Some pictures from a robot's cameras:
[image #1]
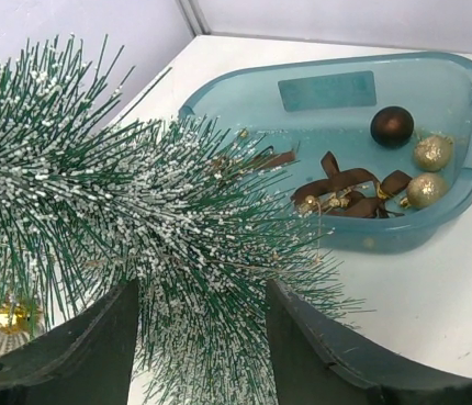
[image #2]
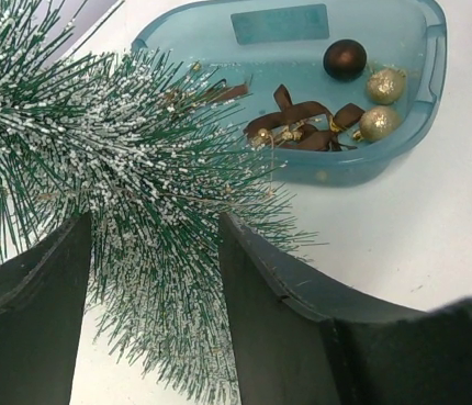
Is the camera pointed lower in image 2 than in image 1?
yes

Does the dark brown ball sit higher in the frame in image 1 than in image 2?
no

